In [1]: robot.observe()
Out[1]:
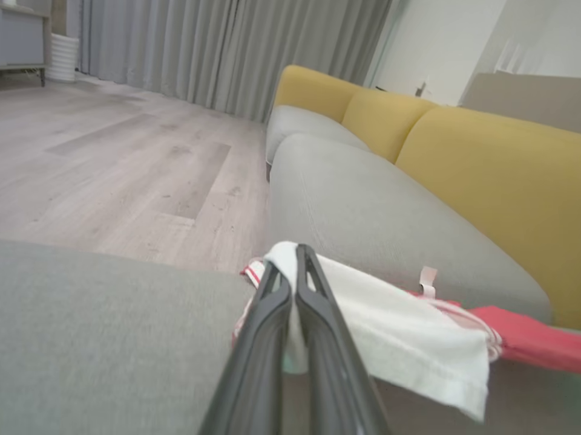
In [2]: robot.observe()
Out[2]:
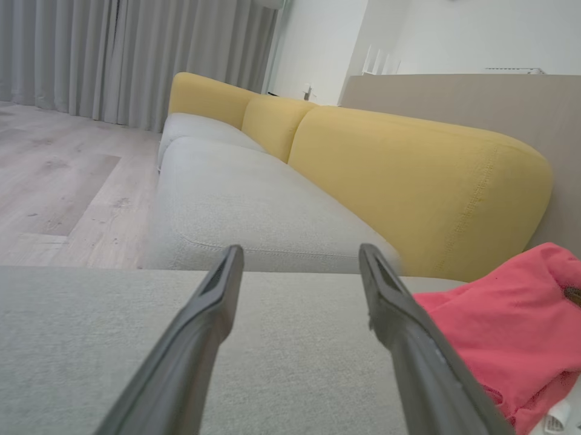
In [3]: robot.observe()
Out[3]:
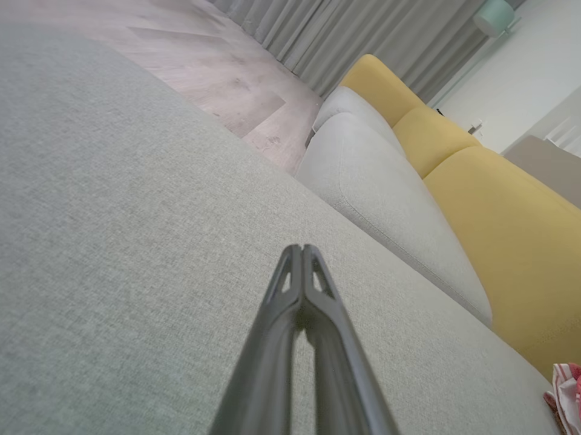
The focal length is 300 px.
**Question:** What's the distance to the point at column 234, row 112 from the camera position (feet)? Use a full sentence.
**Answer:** The point at column 234, row 112 lies at roughly 4.9 feet from the camera.

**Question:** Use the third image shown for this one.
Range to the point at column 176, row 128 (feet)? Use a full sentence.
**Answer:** The z-distance from the camera to the point at column 176, row 128 is 1.0 feet.

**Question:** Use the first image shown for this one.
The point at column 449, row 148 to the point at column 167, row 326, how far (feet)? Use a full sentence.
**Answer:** The distance from the point at column 449, row 148 to the point at column 167, row 326 is 4.1 feet.

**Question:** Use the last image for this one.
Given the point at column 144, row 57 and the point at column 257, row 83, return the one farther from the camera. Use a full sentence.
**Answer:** Measured from the camera, the farther of the point at column 144, row 57 and the point at column 257, row 83 is the point at column 257, row 83.

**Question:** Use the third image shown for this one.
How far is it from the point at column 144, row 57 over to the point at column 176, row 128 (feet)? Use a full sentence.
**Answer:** Going straight from the point at column 144, row 57 to the point at column 176, row 128 covers 4.1 feet.

